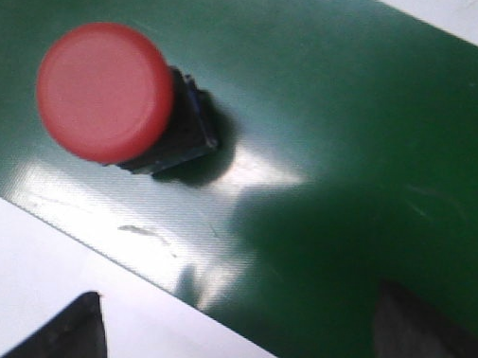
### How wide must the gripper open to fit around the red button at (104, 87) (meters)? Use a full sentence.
Edge to edge, the red button at (104, 87) spans 0.037 m.

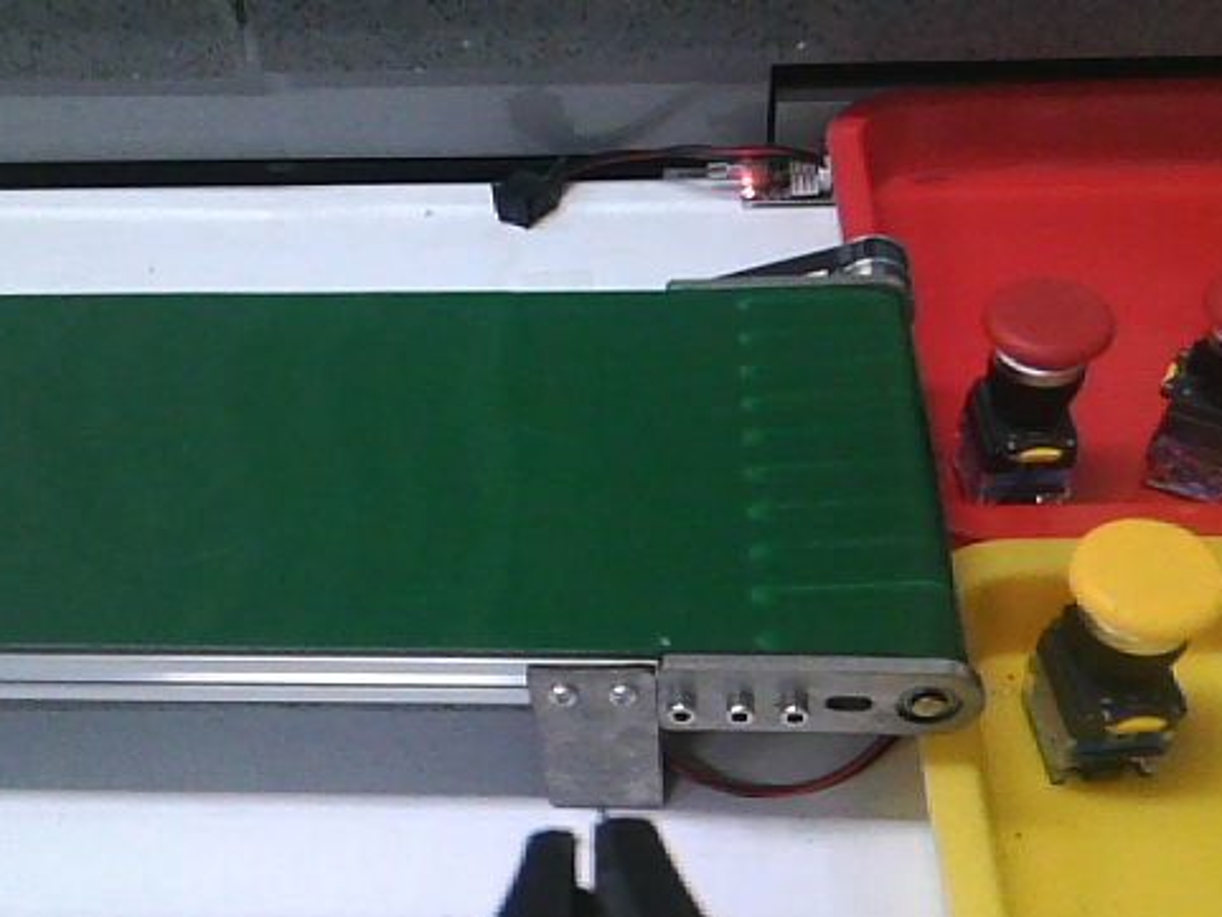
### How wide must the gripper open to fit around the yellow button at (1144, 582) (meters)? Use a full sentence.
Edge to edge, the yellow button at (1144, 582) spans 0.037 m.

